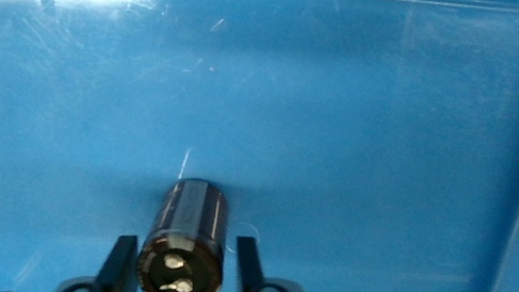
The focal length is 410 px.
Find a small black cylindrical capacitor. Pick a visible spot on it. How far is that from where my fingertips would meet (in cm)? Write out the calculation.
Where the fingertips would meet: pixel (185, 274), depth ≈ 16.4 cm
Small black cylindrical capacitor: pixel (183, 243), depth ≈ 13.1 cm
Ahead = object depth - fingertip depth = 13.1 - 16.4 = -3.3 cm
Right of the fingertips ≈ 0.2 cm
Down from the fingertips ≈ -2.3 cm
Distance = √(ahead² + right² + down²) = √((-3.3)² + 0.2² + (-2.3)²) = 4.0 cm
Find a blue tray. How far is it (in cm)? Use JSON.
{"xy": [314, 125], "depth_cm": 16.8}
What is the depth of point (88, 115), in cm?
17.5
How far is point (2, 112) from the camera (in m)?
0.177
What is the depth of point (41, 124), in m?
0.177
